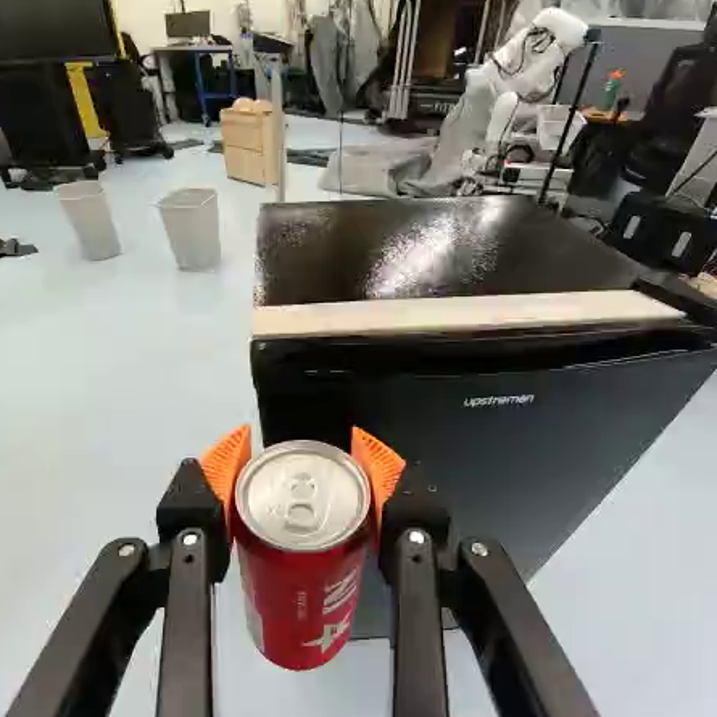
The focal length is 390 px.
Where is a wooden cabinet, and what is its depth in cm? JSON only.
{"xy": [247, 145], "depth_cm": 335.2}
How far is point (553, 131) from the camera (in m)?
2.082
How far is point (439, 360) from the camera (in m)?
0.363
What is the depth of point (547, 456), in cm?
44.7
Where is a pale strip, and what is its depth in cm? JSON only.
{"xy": [469, 313], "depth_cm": 38.3}
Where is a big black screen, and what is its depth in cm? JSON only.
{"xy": [4, 18], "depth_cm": 267.2}
